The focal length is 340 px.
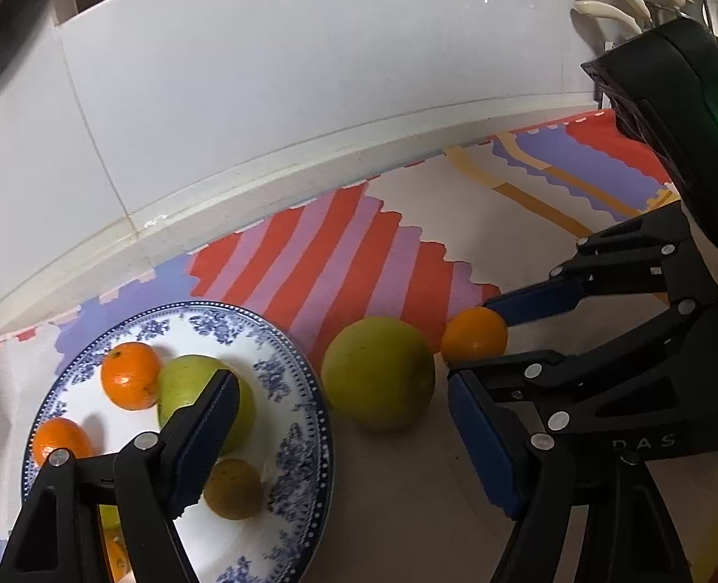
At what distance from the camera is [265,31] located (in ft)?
0.646

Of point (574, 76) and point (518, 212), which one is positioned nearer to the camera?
point (518, 212)

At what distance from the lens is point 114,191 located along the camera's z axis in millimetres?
212

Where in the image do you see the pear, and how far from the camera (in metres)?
(378,372), 0.122 metres

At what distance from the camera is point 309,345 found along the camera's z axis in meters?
0.187

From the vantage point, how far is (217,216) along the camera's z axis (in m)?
0.259

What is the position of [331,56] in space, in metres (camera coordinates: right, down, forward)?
(-0.021, -0.201, 0.235)

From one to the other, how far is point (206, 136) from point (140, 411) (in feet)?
0.689

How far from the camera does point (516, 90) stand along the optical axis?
13.55 inches

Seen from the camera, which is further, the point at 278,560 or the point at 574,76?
the point at 574,76

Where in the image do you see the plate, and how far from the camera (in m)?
(304, 440), 0.135 m

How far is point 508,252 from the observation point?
0.728 feet

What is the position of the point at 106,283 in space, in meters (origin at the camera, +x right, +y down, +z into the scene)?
(-0.222, -0.006, 0.234)

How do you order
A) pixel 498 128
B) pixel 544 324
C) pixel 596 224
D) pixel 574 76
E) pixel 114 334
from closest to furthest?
pixel 544 324
pixel 114 334
pixel 596 224
pixel 498 128
pixel 574 76

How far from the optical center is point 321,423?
0.454ft

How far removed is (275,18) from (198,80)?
80 millimetres

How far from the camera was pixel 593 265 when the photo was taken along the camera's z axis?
0.124 m

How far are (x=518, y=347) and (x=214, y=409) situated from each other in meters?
0.151

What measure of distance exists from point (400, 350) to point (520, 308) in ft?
0.249
